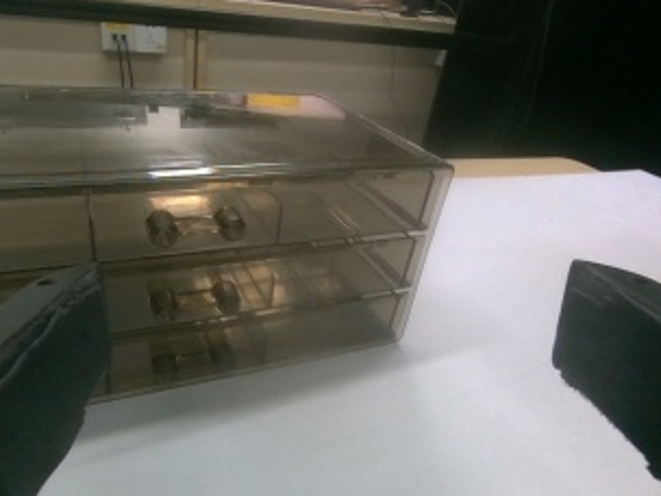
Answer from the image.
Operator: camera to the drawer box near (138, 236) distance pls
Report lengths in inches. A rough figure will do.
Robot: That's 7 in.
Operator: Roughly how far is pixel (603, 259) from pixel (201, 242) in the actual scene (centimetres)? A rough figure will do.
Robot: roughly 36 cm
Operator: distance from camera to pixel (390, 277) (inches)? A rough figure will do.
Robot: Its depth is about 9 in.
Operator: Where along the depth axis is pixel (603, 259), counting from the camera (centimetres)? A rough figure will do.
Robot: 41 cm or so.
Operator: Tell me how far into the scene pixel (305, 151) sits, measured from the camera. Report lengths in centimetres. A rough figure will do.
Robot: The depth is 21 cm.
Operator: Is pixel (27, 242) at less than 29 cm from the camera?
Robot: yes
